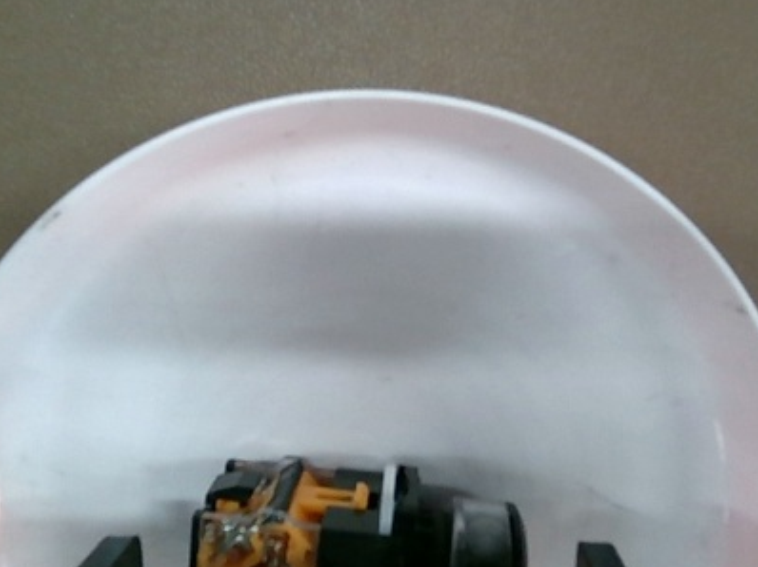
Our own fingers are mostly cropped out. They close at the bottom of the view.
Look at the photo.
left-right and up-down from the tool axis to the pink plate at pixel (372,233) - right by 0.2 centimetres / up by 7.3 centimetres
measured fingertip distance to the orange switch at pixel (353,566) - 1.9 centimetres
